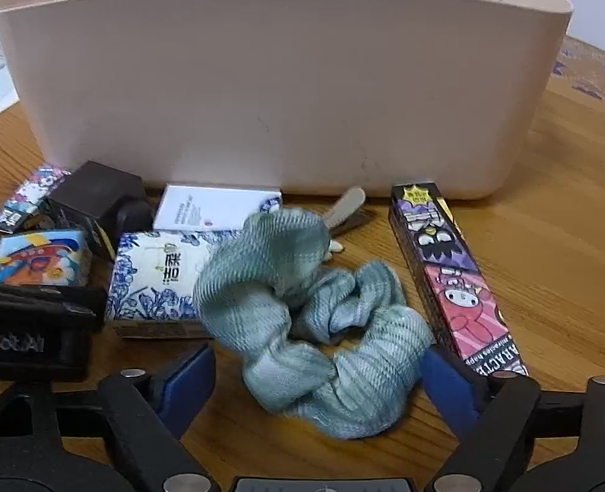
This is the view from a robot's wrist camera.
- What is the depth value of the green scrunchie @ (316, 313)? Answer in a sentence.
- The distance from the camera to the green scrunchie @ (316, 313) is 6.7 in.
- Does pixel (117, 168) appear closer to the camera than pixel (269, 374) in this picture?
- no
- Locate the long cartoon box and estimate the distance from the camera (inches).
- (451, 282), 7.0 in
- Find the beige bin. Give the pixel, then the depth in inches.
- (280, 74), 7.0 in
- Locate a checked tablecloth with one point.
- This photo doesn't show any checked tablecloth.
